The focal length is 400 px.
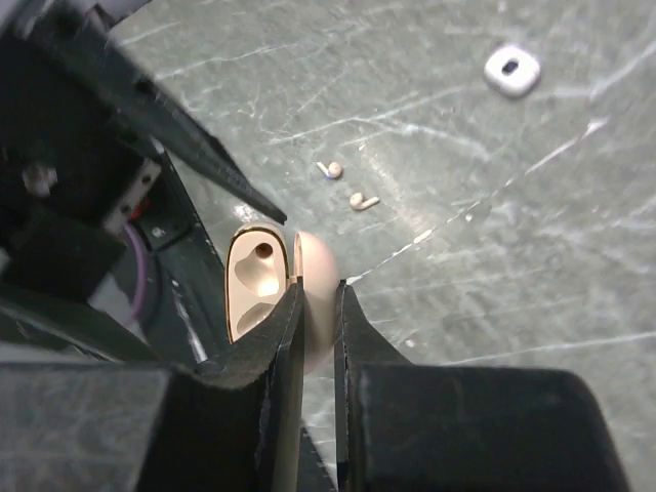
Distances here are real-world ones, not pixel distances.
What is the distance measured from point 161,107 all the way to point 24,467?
0.168m

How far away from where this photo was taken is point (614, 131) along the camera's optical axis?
409 mm

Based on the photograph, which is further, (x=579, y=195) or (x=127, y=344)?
(x=579, y=195)

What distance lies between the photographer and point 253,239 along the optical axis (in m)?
0.147

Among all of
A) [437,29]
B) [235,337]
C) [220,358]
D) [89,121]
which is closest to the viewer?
[220,358]

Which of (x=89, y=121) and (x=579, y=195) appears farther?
(x=579, y=195)

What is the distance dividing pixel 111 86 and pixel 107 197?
0.075m

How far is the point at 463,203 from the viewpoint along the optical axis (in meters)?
0.424

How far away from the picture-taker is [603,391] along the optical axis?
36.1cm

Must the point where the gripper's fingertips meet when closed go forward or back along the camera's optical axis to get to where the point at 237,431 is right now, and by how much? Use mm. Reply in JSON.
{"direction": "back", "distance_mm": 96}

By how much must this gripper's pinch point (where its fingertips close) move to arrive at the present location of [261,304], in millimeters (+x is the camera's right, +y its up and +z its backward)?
(-22, -4, -1)

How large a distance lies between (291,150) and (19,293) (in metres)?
0.343

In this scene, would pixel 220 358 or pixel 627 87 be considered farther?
pixel 627 87

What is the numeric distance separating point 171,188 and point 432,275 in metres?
0.326

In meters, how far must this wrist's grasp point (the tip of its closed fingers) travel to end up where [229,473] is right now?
0.097

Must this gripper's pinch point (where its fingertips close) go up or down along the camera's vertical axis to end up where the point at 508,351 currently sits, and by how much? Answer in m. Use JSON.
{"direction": "down", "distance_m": 0.084}

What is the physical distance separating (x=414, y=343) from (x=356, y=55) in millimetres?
344

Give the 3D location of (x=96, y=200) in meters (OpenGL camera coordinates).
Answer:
(-0.127, 0.023, -0.212)

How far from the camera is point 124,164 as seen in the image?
0.706ft

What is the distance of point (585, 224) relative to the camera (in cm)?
39.5

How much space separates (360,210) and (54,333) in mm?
323

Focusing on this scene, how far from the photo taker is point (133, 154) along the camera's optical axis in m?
0.215

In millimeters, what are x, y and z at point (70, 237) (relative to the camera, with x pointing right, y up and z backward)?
(-131, 3, -197)

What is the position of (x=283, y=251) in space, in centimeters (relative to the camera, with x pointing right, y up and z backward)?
(-1.9, -0.3, -14.9)

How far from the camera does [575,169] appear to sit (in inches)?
16.09

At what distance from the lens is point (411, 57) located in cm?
47.3

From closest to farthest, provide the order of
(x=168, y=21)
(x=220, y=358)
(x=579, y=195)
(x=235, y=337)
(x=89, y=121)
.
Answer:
(x=220, y=358), (x=235, y=337), (x=89, y=121), (x=579, y=195), (x=168, y=21)
